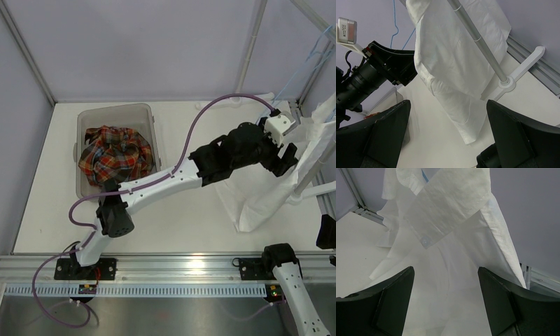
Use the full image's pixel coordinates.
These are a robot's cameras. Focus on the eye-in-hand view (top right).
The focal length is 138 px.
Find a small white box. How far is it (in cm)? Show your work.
Position in the image: (347, 30)
Edge pixels: (346, 19), (346, 44)
Size in the image = 44 - 19 = 25 px
Physical size ≈ 4.3 cm
Depth = focal length × physical size / size in the image = 138 × 4.3 / 25 = 23.7 cm
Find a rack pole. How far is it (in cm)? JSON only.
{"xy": [476, 35], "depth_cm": 35.2}
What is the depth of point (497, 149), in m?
0.121
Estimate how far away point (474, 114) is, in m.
0.408
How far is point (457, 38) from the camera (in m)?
0.354
